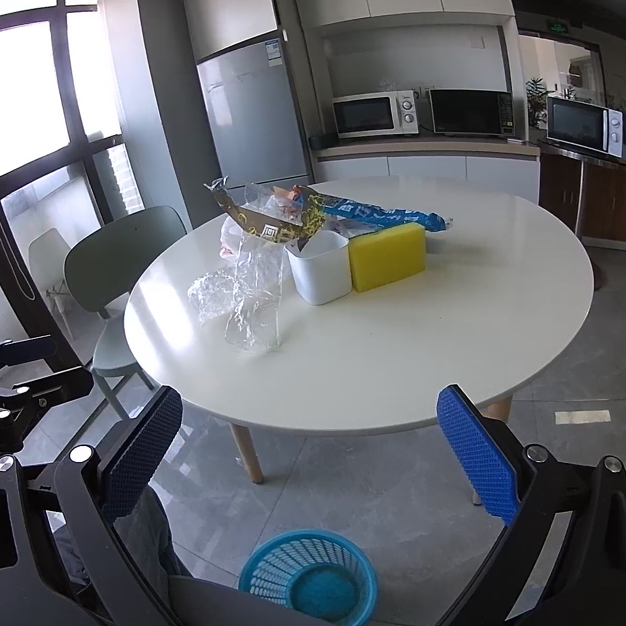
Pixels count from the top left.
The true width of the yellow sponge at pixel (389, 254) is 0.06 metres.
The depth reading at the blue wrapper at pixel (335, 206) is 0.41 metres.
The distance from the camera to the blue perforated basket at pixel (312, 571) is 0.60 metres.
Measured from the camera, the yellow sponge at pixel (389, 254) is 0.34 metres away.
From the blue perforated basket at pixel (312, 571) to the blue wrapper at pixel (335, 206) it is 0.85 metres.
